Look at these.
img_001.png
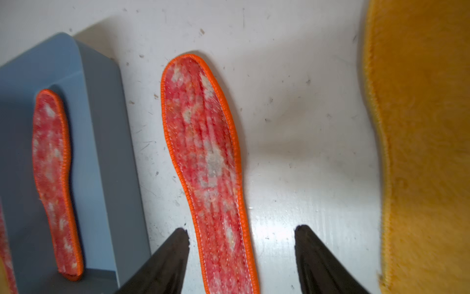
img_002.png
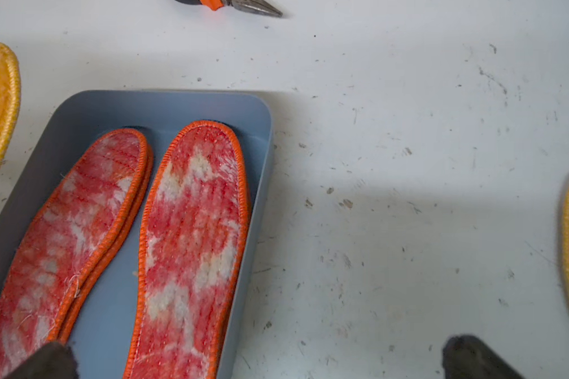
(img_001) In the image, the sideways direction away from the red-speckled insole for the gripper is right.
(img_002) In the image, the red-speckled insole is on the left.
